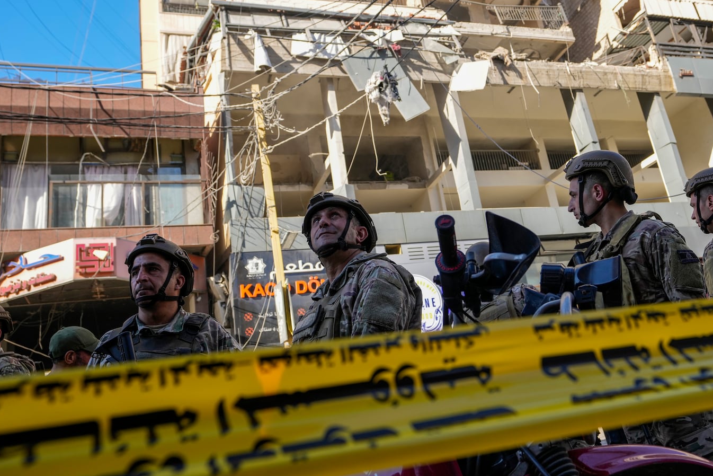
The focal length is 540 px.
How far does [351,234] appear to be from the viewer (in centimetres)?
292

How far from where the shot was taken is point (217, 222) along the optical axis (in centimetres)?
1409

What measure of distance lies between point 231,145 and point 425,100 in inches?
242

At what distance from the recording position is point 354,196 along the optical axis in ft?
46.6

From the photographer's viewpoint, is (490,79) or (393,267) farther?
(490,79)

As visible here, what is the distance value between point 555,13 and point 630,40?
3.94 meters

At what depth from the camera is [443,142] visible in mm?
17931

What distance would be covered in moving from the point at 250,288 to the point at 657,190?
1547 cm

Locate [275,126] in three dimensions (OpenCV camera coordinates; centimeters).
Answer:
(-231, -316, 1535)

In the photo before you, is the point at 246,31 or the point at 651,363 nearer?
the point at 651,363

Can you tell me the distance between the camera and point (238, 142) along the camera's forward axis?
48.0 ft

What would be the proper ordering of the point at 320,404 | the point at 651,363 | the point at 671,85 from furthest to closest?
the point at 671,85
the point at 651,363
the point at 320,404

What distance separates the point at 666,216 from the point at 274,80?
11.3 meters

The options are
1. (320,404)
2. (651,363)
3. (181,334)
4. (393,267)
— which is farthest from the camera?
(181,334)

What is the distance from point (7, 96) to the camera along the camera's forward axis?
39.6 ft

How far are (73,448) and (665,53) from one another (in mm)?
20461

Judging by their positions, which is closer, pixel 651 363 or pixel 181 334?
pixel 651 363

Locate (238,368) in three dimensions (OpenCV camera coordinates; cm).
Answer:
(-23, 25, 107)

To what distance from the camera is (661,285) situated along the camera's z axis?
2.67 m

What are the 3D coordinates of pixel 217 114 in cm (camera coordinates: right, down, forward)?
(-350, -312, 1361)

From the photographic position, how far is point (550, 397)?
120 cm

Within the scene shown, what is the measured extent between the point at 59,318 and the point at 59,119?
178 inches

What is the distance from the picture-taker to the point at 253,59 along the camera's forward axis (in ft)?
43.9
